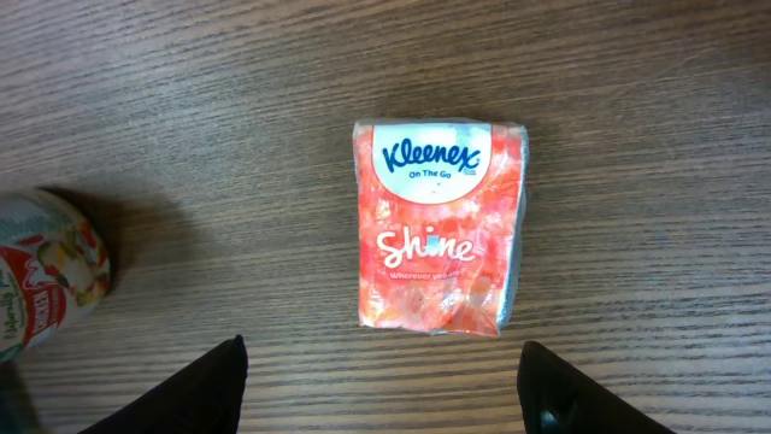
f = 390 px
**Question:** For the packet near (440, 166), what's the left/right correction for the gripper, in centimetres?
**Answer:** 1.8 centimetres right

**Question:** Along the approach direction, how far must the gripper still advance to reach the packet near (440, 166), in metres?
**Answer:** 0.044 metres

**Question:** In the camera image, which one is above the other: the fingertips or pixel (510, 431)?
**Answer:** the fingertips

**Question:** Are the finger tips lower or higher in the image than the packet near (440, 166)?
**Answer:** lower

